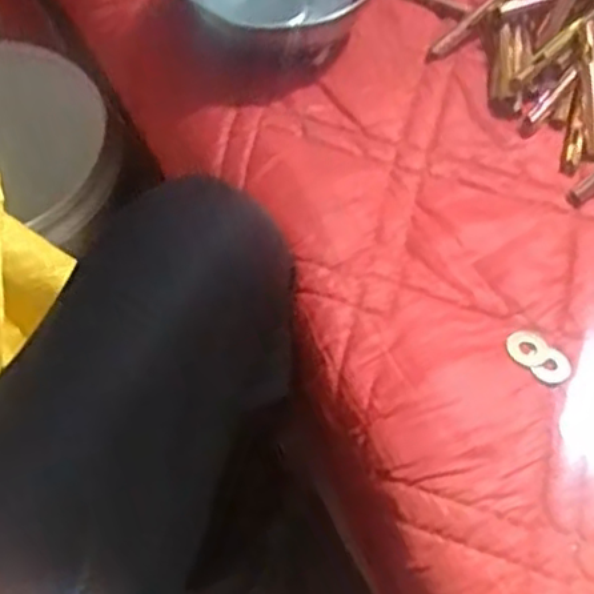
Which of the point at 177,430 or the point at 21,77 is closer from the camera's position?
the point at 177,430

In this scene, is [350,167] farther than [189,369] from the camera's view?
Yes

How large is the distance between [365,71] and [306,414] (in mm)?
234

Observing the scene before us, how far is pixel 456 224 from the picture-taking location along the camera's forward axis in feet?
1.629

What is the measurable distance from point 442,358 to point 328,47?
9.25 inches

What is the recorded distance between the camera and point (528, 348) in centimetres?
44.4

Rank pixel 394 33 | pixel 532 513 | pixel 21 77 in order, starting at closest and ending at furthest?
pixel 532 513 → pixel 394 33 → pixel 21 77

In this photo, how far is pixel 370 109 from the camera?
21.07 inches

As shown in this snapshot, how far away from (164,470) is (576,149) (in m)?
0.310

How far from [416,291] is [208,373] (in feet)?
0.395

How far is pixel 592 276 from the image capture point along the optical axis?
0.476 meters

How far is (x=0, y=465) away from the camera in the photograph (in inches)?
16.83

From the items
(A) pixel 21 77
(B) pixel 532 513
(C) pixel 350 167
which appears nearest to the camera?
(B) pixel 532 513

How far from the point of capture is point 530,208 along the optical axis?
1.654 ft

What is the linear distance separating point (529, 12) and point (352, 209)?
20.3 centimetres

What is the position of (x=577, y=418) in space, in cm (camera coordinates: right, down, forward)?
(13.7, 5.9, 42.5)

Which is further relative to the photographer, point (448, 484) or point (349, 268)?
point (349, 268)

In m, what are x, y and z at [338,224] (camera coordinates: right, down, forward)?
(0.024, -0.041, 0.481)

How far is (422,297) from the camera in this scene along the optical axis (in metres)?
0.459

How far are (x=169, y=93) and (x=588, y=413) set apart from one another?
1.023 feet

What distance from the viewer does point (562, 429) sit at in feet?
1.384

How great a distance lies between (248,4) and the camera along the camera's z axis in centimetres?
59.0

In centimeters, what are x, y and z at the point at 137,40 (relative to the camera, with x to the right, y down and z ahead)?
(-10.9, -17.5, 56.7)
